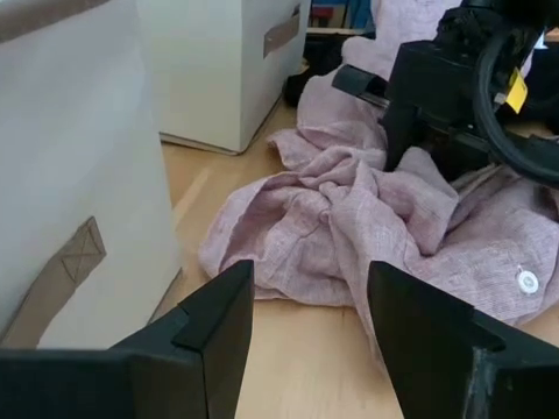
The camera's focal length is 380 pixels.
**Which one's nearer, the spot at (320, 378) or the spot at (78, 22)?**
The spot at (78, 22) is closest.

**Between the spot at (232, 32) and the spot at (210, 242), what's closest to the camera?**
Looks like the spot at (210, 242).

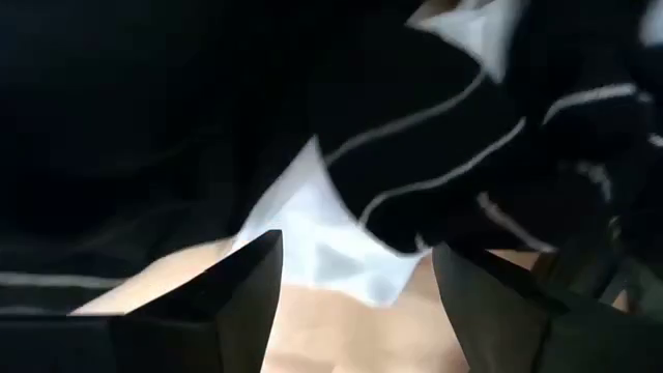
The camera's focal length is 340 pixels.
**Which one's nearer, the spot at (123, 280) or the spot at (144, 78)?**
The spot at (144, 78) is closest.

**Between the spot at (91, 151) and the spot at (443, 325), what's closest to the camera?**
Looks like the spot at (91, 151).

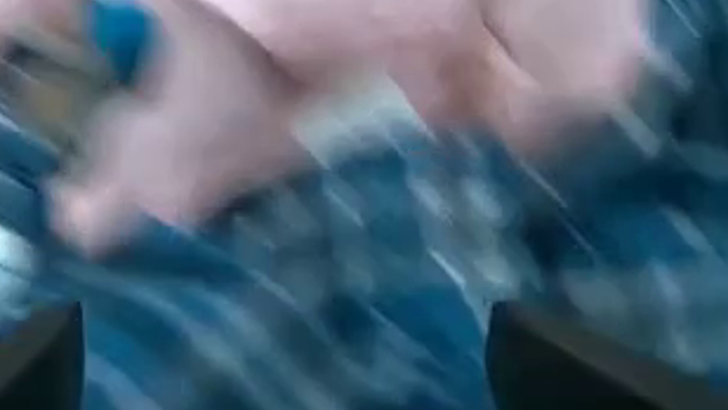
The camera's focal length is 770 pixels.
**Between the spot at (677, 86) and the spot at (439, 213), what's closest to the camera?**
Looks like the spot at (439, 213).

